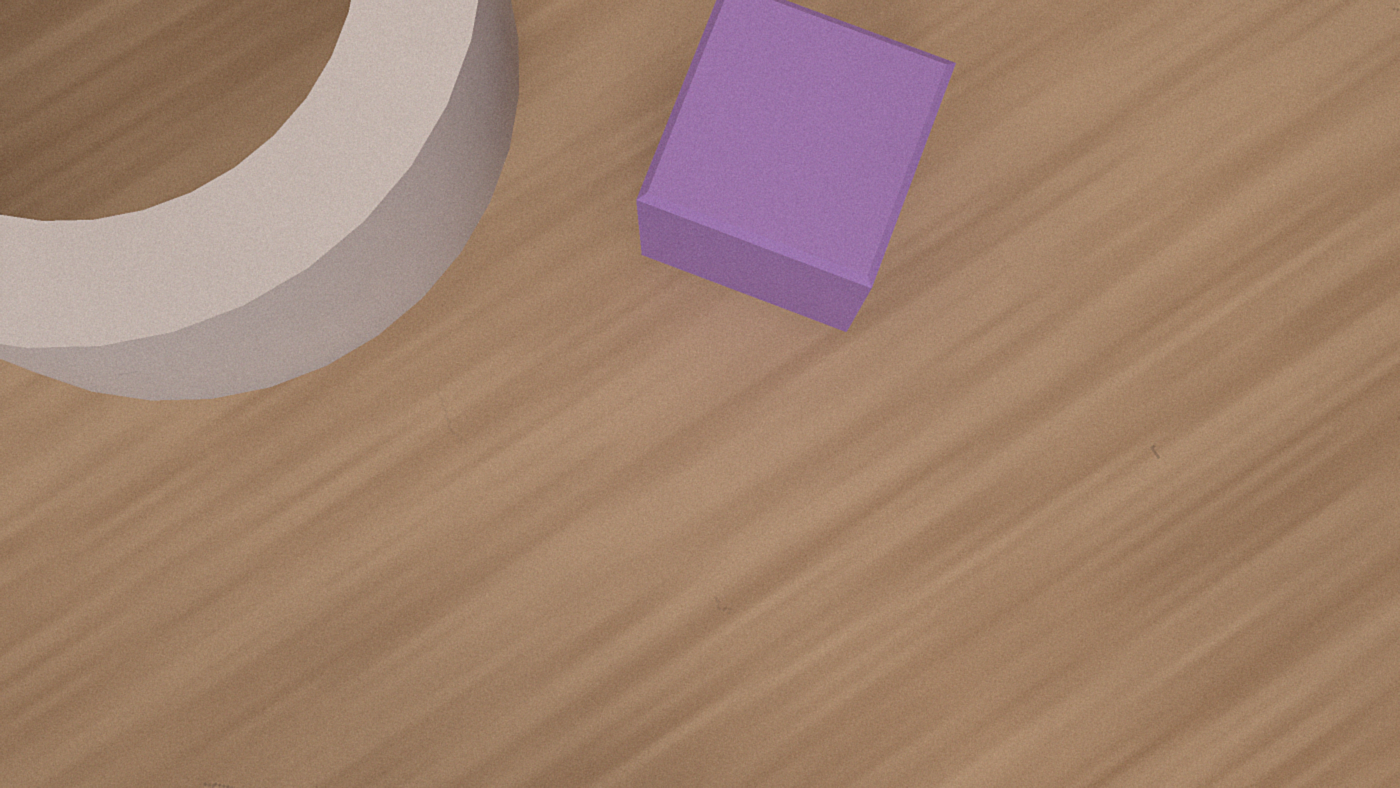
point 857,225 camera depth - 21.8 cm
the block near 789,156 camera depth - 21.9 cm
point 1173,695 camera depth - 24.4 cm
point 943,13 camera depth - 26.0 cm
